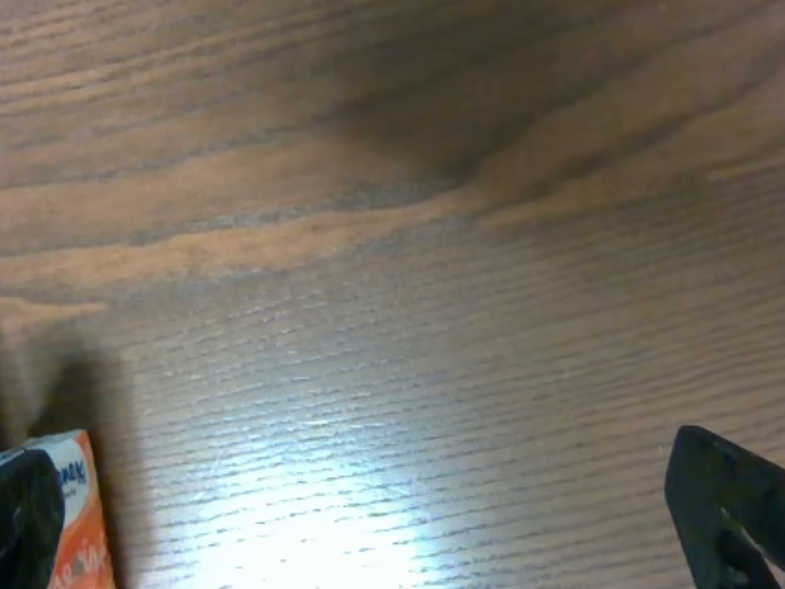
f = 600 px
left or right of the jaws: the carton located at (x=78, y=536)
left
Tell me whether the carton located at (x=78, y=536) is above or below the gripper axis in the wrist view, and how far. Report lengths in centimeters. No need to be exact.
9 down
